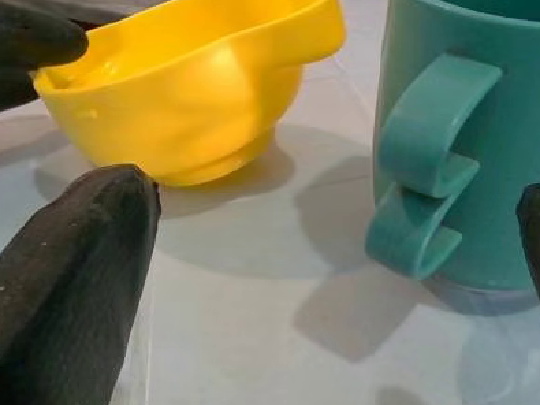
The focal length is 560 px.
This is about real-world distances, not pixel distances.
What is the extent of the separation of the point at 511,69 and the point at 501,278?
0.218 ft

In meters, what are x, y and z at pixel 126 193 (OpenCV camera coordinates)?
(-0.022, -0.001, 0.087)

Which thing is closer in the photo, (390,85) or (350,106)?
(390,85)

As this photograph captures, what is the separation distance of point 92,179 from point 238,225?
0.403ft

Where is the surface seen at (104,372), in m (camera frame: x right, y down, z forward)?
(-0.023, 0.023, 0.079)

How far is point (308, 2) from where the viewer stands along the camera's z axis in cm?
21.3

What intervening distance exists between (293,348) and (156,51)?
0.160 meters

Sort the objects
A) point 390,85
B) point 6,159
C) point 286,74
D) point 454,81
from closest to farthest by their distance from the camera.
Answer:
point 454,81 < point 390,85 < point 286,74 < point 6,159

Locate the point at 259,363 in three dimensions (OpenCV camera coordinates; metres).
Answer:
(-0.003, 0.044, 0.157)

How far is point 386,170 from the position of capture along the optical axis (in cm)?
12.9

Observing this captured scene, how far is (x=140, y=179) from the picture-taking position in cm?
9.3

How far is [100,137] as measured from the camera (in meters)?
0.191

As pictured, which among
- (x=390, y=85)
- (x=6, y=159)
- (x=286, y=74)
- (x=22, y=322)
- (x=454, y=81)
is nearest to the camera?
(x=22, y=322)

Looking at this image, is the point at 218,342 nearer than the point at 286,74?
Yes

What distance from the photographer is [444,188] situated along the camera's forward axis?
0.419ft

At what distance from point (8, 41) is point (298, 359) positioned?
0.497 feet

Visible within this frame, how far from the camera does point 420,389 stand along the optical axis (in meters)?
0.149

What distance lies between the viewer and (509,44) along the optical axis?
0.122 meters

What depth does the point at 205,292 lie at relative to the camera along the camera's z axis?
0.179 meters

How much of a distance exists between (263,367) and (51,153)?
14.7cm

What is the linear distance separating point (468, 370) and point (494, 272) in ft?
0.094

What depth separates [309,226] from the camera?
0.206 metres

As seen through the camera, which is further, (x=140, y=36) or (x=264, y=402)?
(x=140, y=36)
